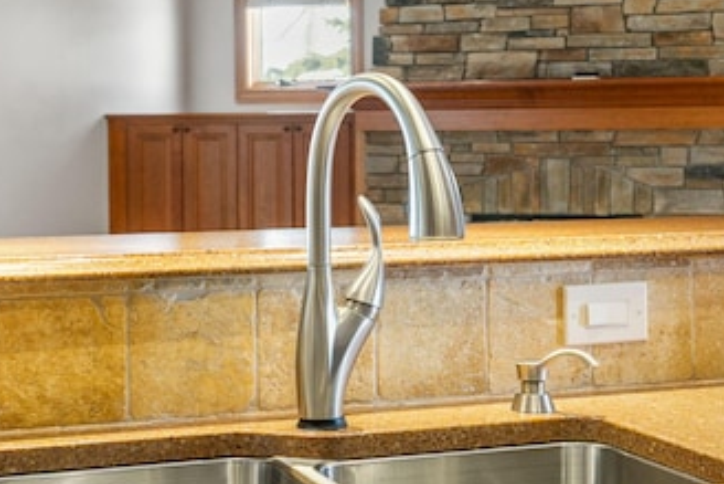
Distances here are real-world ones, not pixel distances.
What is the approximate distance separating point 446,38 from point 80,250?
18.1 ft

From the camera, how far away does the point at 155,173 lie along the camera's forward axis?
26.1 feet

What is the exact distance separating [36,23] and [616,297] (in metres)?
5.66

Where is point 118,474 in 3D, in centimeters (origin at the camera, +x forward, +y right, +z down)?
(190, -29, 28)

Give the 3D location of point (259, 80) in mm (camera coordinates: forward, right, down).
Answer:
(8469, -559, -879)

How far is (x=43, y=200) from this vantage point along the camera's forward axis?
7.54 metres

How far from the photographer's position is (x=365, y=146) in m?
7.59

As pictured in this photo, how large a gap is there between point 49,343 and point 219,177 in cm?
587

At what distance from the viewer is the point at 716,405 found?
206 cm

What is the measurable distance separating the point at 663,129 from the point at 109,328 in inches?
211

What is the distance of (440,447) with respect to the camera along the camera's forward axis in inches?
77.1

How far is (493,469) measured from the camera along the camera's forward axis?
1974 mm

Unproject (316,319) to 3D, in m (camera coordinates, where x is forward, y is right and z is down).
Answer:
(1.91, -0.05, 0.09)

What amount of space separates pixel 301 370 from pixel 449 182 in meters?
0.36

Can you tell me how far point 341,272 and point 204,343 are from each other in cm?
20

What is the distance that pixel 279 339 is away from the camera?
2.06 metres

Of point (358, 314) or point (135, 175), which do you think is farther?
point (135, 175)

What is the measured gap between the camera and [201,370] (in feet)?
6.66

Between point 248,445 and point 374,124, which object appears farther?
point 374,124

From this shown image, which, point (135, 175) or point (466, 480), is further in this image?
point (135, 175)

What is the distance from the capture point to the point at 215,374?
204 centimetres
